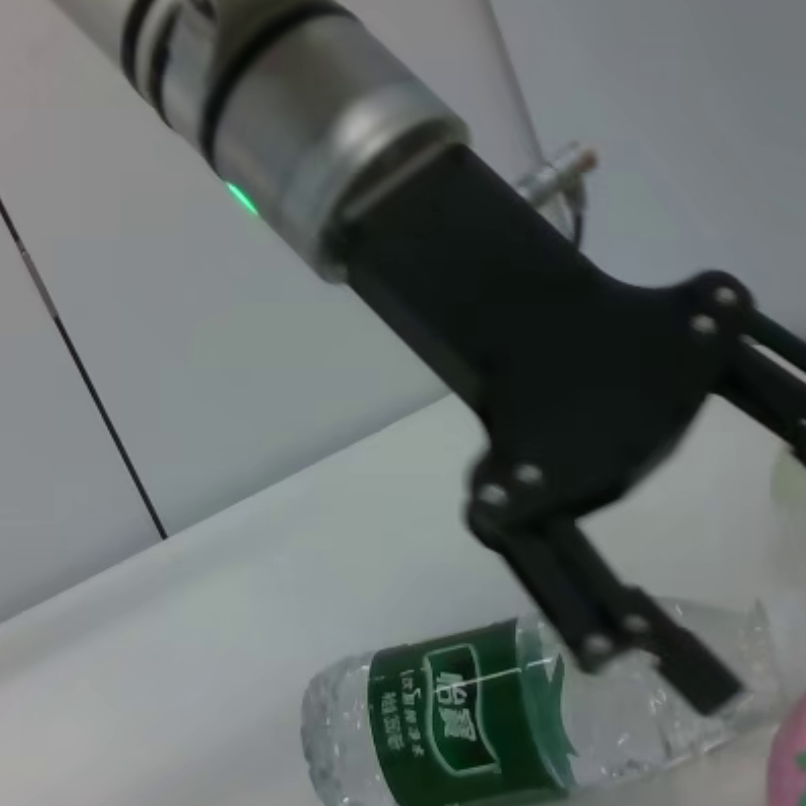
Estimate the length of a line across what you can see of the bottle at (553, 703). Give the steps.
Actual size ≈ 16.3 cm
Edge pixels: (304, 753), (776, 659)
Apparent size = √((776 − 304)² + (753 − 659)²) = 481 px
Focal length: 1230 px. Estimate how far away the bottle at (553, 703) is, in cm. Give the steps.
Distance = focal length × actual size ÷ apparent size = 1230 × 16.3 ÷ 481 = 41.7 cm
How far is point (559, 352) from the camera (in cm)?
29.8
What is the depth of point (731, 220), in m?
0.742
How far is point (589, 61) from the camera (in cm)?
78.5
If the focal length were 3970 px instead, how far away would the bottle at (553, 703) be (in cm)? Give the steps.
Distance = focal length × actual size ÷ apparent size = 3970 × 16.3 ÷ 481 = 134.5 cm
